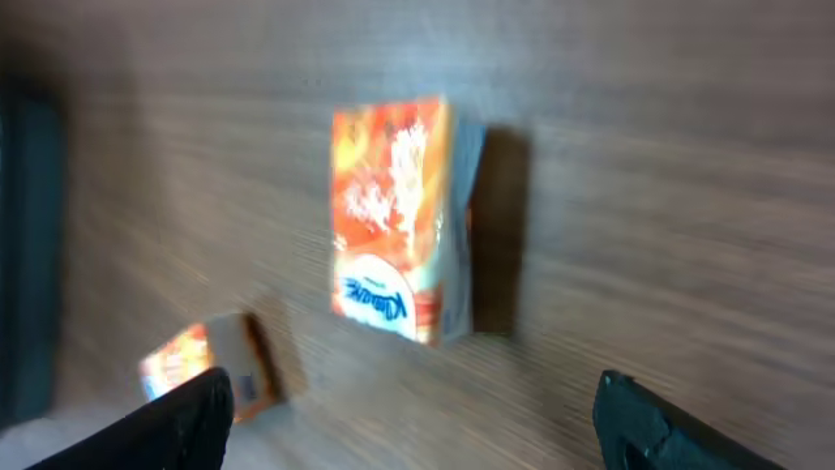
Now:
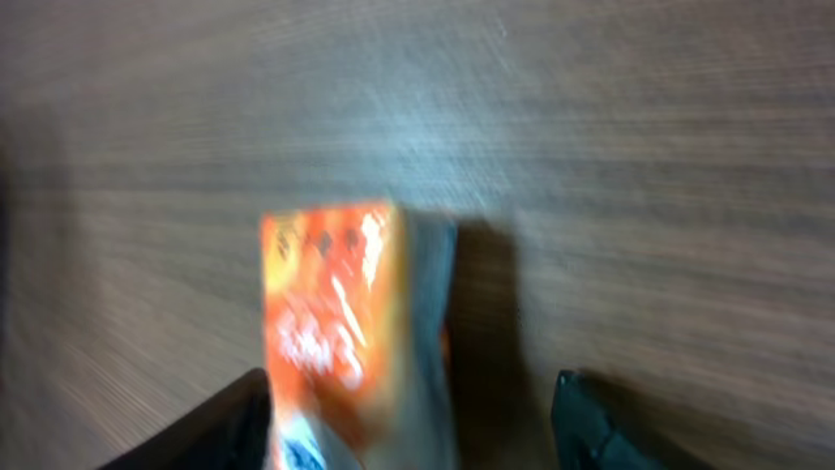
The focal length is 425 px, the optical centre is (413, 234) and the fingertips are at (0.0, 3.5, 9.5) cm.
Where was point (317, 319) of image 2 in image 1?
[379, 185]
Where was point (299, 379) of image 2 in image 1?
[361, 229]
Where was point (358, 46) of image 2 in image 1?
out of view
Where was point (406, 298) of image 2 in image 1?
[448, 169]
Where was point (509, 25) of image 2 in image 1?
out of view
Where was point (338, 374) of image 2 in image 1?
[394, 221]
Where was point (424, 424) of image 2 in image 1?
[451, 262]
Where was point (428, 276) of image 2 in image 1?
[463, 159]
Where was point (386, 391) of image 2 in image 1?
[426, 234]
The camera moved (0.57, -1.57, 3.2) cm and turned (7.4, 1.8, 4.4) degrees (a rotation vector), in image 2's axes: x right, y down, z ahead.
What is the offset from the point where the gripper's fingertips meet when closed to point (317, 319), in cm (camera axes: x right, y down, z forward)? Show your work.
Match in image 1: (379, 185)
Lens distortion: small
Corrected for the turn = (379, 185) rotated by (-7.4, -1.8, -4.4) degrees = (364, 243)
Parallax in y = 243 - 319 = -76 px
Pixels from centre = 243 - 234 = 9 px
Depth = (focal length * move down - pixels from centre * move ahead) / parallax = (425 * (-1.57) - 9 * 3.2) / (-76) = (-667.25 - 28.8) / (-76) = -696.05 / (-76) = 9.2 cm
Right of the camera = (x - centre x) * depth / focal length = (317 - 413) * 9.2 / 425 = -2.1 cm
Down from the camera = (y - centre y) * depth / focal length = (319 - 234) * 9.2 / 425 = 1.8 cm
From the fingertips = (right, down, depth) - fingertips = (-2.1, 1.8, 9.2) - (0.0, 3.5, 9.5) = (-2.1, -1.7, -0.3) cm
Is that point where the fingertips would close? maybe
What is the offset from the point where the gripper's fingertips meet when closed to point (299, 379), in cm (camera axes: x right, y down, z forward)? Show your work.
Match in image 1: (361, 229)
Lens distortion: small
Corrected for the turn = (361, 229) rotated by (-7.4, -1.8, -4.4) degrees = (349, 289)
Parallax in y = 289 - 379 = -90 px
Pixels from centre = 289 - 234 = 55 px
Depth = (focal length * move down - pixels from centre * move ahead) / parallax = (425 * (-1.57) - 55 * 3.2) / (-90) = (-667.25 - 176) / (-90) = -843.25 / (-90) = 9.4 cm
Right of the camera = (x - centre x) * depth / focal length = (299 - 413) * 9.4 / 425 = -2.5 cm
Down from the camera = (y - centre y) * depth / focal length = (379 - 234) * 9.4 / 425 = 3.2 cm
From the fingertips = (right, down, depth) - fingertips = (-2.5, 3.2, 9.4) - (0.0, 3.5, 9.5) = (-2.5, -0.3, -0.1) cm
Is that point where the fingertips would close? maybe
